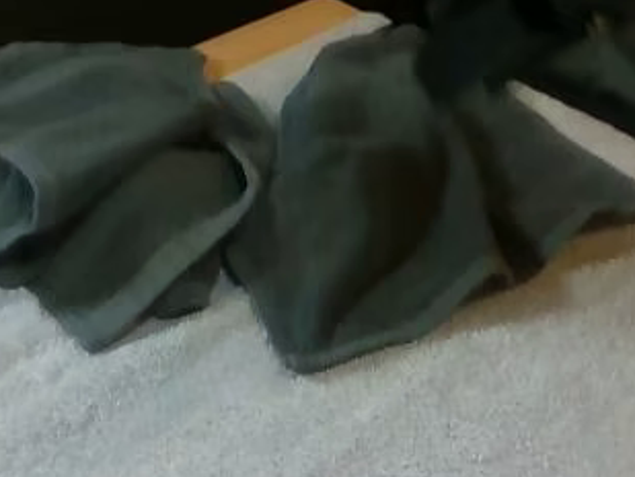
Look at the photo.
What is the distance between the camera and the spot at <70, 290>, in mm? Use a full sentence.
From the lens, the spot at <70, 290> is about 539 mm away.
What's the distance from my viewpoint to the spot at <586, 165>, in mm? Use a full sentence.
The spot at <586, 165> lies at roughly 634 mm from the camera.
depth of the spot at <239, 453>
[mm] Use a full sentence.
In this image, the depth of the spot at <239, 453> is roughly 493 mm.
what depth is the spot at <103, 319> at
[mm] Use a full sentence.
The camera sees the spot at <103, 319> at a depth of 535 mm.
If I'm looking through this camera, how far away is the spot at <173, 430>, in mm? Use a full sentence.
Seen from the camera, the spot at <173, 430> lies at a depth of 502 mm.
